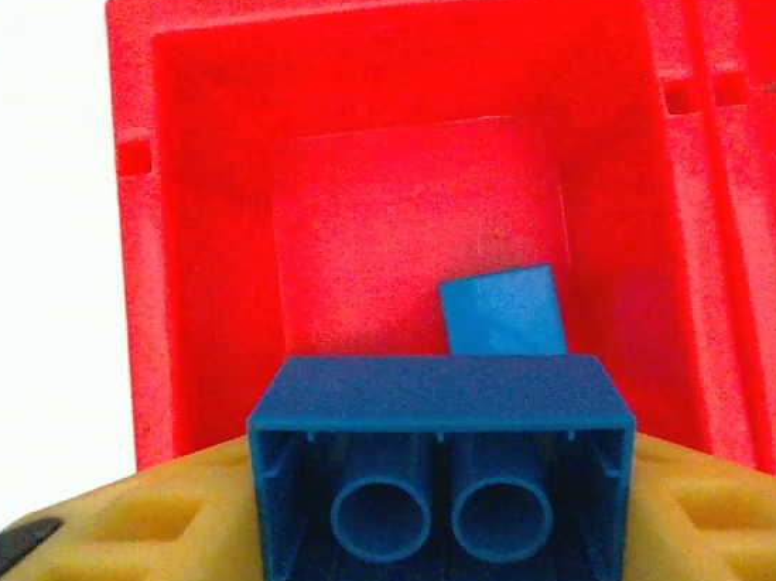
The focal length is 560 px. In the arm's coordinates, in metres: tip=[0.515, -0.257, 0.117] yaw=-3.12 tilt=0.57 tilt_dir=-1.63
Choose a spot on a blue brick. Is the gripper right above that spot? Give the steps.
Blue brick: at (438, 429)
Spot straight below the gripper: (442, 457)
Error right in the image ≈ -0.002 m
Error up in the image ≈ 0.010 m
Image right, in the arm's axes = (cos(yaw), sin(yaw)) = (cos(-3.12), sin(-3.12)) = (-1.000, -0.022)
Image up, in the arm's axes = (-sin(yaw), cos(yaw)) = (0.022, -1.000)
Move = error right × image right + error up × image up = -0.002 × (-1.000, -0.022) + 0.010 × (0.022, -1.000) = (0.002, -0.010) m
New position = tip + move = (0.515, -0.257) + (0.002, -0.010) = (0.517, -0.267) m
Distance to move = √(0.002² + (-0.010)²) = 0.010 m
Lined up (within 0.02 m)? 0.010 < 0.02, so yes
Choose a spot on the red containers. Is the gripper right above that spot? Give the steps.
Red containers: at (192, 96)
Spot straight below the gripper: (442, 457)
Error right in the image ≈ -0.055 m
Error up in the image ≈ 0.074 m
Image right, in the arm's axes = (cos(yaw), sin(yaw)) = (cos(-3.12), sin(-3.12)) = (-1.000, -0.022)
Image up, in the arm's axes = (-sin(yaw), cos(yaw)) = (0.022, -1.000)
Move = error right × image right + error up × image up = -0.055 × (-1.000, -0.022) + 0.074 × (0.022, -1.000) = (0.057, -0.073) m
New position = tip + move = (0.515, -0.257) + (0.057, -0.073) = (0.572, -0.330) m
Distance to move = √(0.057² + (-0.073)²) = 0.093 m
Lined up (within 0.02 m)? 0.093 ≥ 0.02, so no
